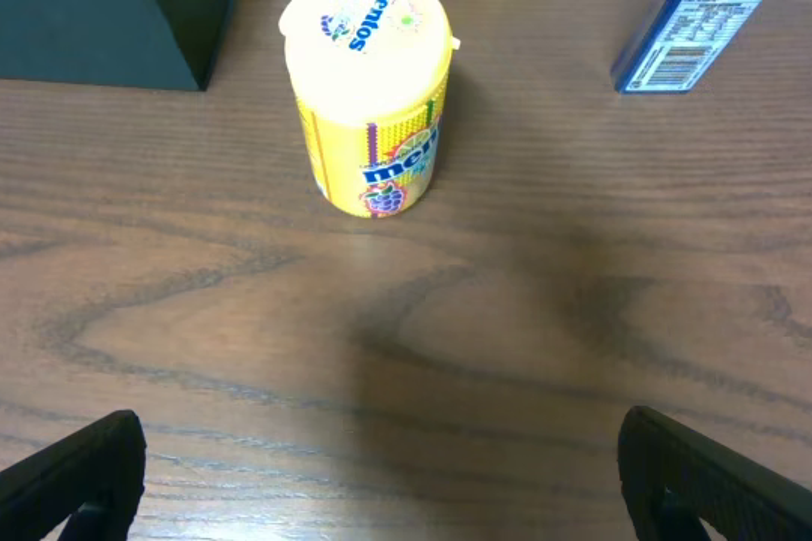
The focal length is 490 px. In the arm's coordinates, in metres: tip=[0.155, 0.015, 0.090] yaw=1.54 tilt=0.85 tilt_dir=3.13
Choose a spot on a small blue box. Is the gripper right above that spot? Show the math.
Small blue box: at (689, 29)
Where the gripper would land: (381, 467)
Error right in the picture ≈ 0.138 m
Error up in the picture ≈ 0.177 m
Picture right, in the arm's axes = (cos(yaw), sin(yaw)) = (cos(1.54), sin(1.54)) = (0.031, 1.000)
Picture up, in the arm's axes = (-sin(yaw), cos(yaw)) = (-1.000, 0.031)
Move = error right * picture right + error up * picture up = 0.138 * (0.031, 1.000) + 0.177 * (-1.000, 0.031) = (-0.173, 0.143) m
Target = tip + move = (0.155, 0.015) + (-0.173, 0.143) = (-0.018, 0.158) m
Length of the move = sqrt((-0.173)^2 + 0.143^2) = 0.224 m
Lined up (within 0.02 m)? 0.224 >= 0.02, so no
